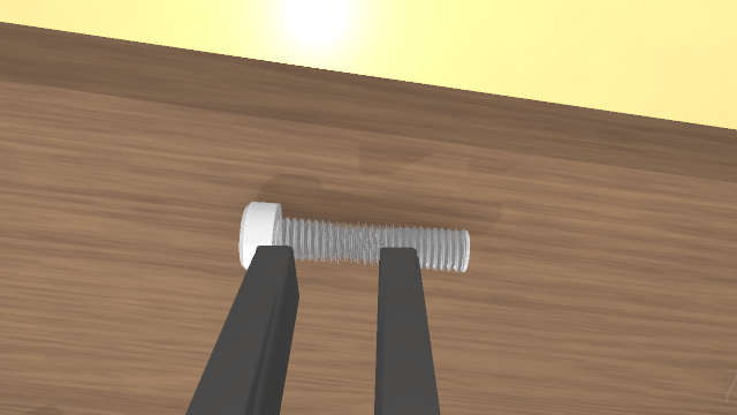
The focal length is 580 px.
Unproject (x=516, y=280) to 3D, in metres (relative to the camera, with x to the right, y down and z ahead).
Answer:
(0.038, 0.019, 0.150)

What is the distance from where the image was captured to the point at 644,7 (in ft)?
2.796

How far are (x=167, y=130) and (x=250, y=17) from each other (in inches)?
32.03

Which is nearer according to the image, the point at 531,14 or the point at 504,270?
the point at 504,270

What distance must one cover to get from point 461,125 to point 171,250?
78mm

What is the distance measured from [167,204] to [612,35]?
0.890 m

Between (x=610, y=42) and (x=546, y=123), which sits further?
(x=610, y=42)

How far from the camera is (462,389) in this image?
0.181m

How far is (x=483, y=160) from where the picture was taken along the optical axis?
0.415 ft

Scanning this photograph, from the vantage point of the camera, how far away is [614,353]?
0.167m

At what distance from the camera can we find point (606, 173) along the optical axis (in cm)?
12.8

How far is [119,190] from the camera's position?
0.135 metres

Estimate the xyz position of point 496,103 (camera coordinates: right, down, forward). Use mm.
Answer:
(32, -26, 144)

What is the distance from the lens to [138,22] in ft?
2.918

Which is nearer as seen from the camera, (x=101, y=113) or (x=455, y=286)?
(x=101, y=113)

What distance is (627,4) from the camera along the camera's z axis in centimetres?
85.0

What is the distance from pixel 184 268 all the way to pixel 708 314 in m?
0.139
